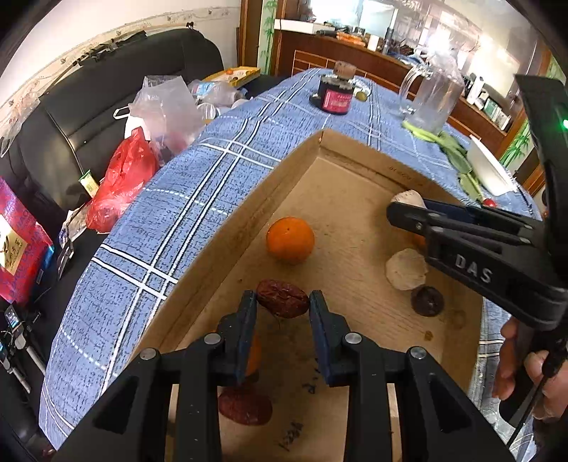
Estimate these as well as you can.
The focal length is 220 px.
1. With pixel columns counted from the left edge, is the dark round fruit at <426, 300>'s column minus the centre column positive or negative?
positive
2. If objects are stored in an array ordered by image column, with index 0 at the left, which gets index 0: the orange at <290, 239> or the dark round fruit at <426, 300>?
the orange
